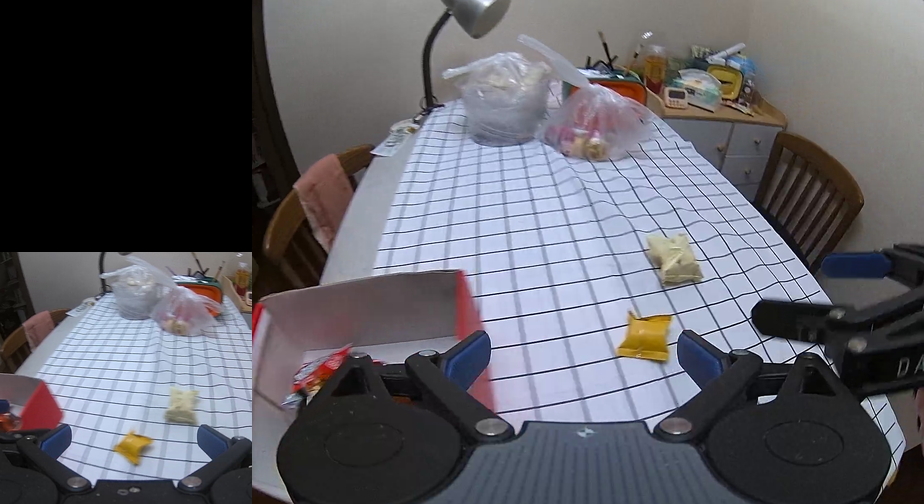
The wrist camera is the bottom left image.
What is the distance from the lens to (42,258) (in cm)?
98.7

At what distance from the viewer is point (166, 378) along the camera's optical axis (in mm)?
467

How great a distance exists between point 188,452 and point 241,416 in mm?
138

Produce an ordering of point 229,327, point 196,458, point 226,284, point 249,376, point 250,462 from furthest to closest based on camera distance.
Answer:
1. point 226,284
2. point 229,327
3. point 249,376
4. point 196,458
5. point 250,462

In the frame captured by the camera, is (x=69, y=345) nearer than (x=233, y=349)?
No

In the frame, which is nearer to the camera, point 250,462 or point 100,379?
point 250,462

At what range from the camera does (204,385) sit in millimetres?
428

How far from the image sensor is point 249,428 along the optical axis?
1.041ft

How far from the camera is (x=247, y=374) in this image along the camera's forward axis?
1.412 feet

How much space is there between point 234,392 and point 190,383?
108 mm

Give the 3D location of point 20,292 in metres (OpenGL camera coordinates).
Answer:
(-1.745, 1.399, -2.644)

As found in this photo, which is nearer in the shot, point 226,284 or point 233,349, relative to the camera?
point 233,349

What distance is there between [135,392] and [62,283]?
99.6 centimetres

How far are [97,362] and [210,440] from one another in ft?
1.58

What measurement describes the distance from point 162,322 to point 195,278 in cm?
22.3

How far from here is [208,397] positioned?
39.9 centimetres

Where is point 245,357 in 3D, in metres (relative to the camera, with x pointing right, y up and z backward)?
(0.340, 0.060, -0.480)

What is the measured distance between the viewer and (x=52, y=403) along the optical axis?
0.38m

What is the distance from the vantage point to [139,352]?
564 millimetres

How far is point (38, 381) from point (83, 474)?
199mm

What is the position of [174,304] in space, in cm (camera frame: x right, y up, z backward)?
(15.2, 23.3, -57.6)

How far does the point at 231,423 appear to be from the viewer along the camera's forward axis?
0.34 meters

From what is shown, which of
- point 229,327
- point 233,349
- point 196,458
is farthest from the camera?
point 229,327
